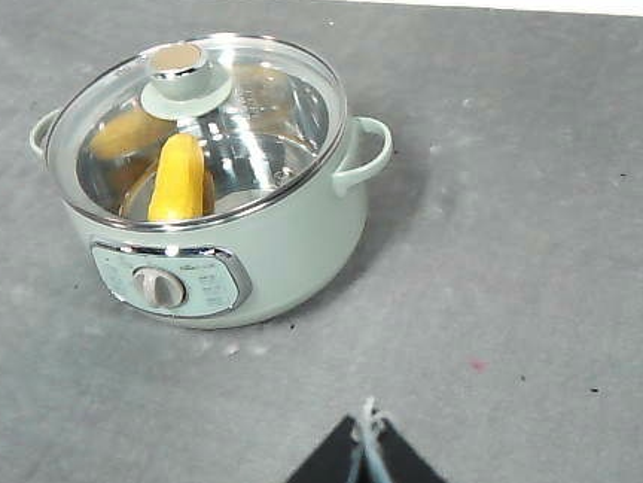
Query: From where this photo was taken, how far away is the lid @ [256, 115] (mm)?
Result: 595 mm
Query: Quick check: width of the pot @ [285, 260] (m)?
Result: 0.222 m
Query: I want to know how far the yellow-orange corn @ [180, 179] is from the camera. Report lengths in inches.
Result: 22.2 in
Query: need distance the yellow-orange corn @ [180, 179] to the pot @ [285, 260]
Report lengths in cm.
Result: 13.0 cm
